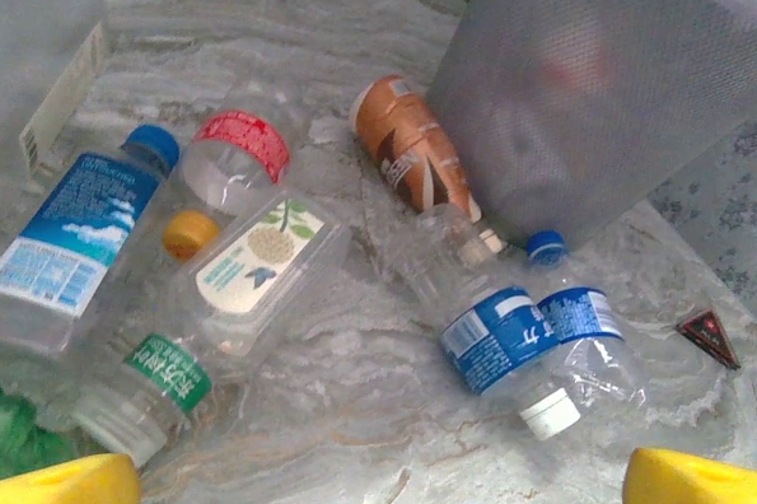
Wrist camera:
### To push the blue-capped bottle located at (66,247) toward the orange-brown bottle located at (416,145), should I put my hand on the left or right side of the blue-capped bottle located at (66,247), as seen from the camera?
left

### Poking the green-labelled bottle located at (149,381) so it moves toward the image's vertical centre line: right or left side?
left

### Placing cropped thumbnails of the orange-brown bottle located at (416,145) and the yellow cap located at (190,232) side by side in their original left-to-right order, which would be at the right end, the orange-brown bottle located at (416,145) or the yellow cap located at (190,232)?
the orange-brown bottle

### Supposing the image were spun a quarter turn twice, would the blue-capped bottle located at (66,247) lie to the right or left of the yellow cap located at (190,232)?
right

### Cutting a taut straight cable from the camera to each object, which object, the blue-capped bottle located at (66,247) or the orange-brown bottle located at (416,145), gets the longer cable?
the orange-brown bottle

### Which way should I slide the crop box to centre the green-labelled bottle located at (149,381), left or right?
left

